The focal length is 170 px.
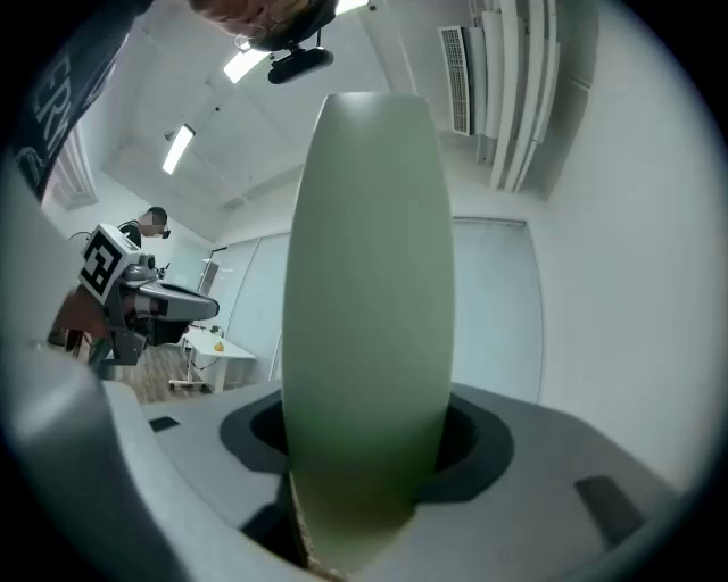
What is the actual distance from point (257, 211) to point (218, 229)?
1.409 meters

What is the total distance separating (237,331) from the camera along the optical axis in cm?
179.1

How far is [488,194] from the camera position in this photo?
51.92 inches

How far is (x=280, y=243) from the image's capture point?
79.97 inches

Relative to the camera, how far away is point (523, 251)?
105.7cm

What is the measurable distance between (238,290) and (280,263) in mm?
819

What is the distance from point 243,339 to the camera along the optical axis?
170.4cm

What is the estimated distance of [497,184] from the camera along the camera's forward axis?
125.1 cm

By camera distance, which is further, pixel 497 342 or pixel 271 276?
pixel 271 276

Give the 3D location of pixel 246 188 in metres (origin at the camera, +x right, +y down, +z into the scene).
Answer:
(-2.180, -1.846, 2.519)

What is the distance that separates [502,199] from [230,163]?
373.1cm

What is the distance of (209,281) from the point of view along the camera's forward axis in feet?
8.835

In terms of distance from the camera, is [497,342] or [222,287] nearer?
[497,342]

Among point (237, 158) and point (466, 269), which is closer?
point (466, 269)

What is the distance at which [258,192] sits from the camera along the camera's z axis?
9.084 ft

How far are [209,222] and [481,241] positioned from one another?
4.738 m

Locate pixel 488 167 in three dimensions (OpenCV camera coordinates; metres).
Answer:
(1.355, -1.331, 1.414)
